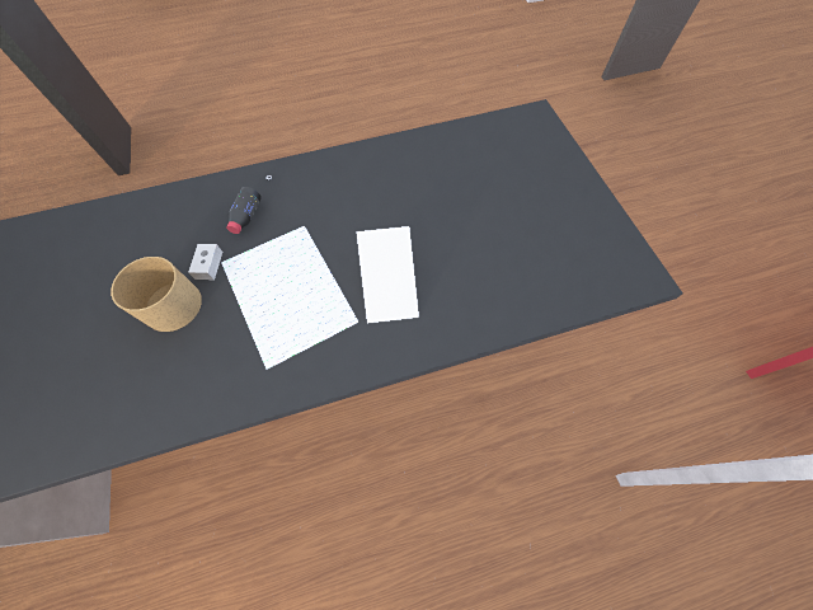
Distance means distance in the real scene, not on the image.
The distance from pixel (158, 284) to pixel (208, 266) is 11.9 cm.
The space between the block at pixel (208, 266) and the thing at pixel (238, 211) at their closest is 5.0 cm.
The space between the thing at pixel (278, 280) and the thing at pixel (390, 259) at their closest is 1.8 cm.
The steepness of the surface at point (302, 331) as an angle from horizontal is 0°.
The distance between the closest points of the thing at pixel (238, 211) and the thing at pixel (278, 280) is 4.8 cm.
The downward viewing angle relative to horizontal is 64°.
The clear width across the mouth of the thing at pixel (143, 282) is 11.7 cm.
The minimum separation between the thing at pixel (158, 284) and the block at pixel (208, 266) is 1.3 cm.
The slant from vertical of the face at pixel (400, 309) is 59°.
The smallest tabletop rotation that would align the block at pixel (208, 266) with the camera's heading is 4°.
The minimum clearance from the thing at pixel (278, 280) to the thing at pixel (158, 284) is 6.7 cm.
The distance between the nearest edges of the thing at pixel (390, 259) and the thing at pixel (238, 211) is 29.0 cm.
